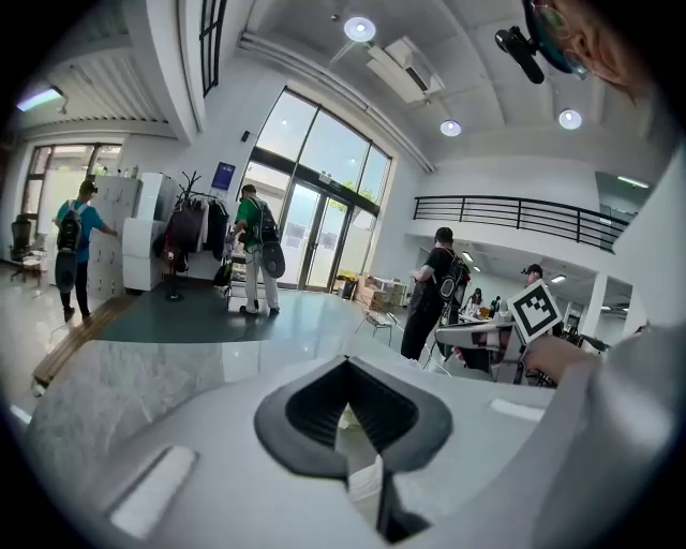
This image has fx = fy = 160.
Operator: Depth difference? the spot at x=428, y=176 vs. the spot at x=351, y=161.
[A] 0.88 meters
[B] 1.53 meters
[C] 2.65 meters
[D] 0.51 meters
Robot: A
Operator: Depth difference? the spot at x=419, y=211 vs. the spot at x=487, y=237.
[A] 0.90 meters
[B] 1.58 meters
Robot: B
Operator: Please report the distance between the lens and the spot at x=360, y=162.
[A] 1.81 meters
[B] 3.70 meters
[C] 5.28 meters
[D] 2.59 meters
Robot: B
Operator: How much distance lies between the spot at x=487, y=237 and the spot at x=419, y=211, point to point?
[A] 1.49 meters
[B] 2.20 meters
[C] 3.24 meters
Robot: B
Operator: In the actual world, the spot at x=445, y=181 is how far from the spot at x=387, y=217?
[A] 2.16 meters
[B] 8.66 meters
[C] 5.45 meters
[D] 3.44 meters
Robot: A
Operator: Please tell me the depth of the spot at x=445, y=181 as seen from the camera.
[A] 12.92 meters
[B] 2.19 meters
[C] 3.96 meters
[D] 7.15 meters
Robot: C
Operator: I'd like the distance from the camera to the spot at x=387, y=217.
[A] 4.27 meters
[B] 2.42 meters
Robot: A
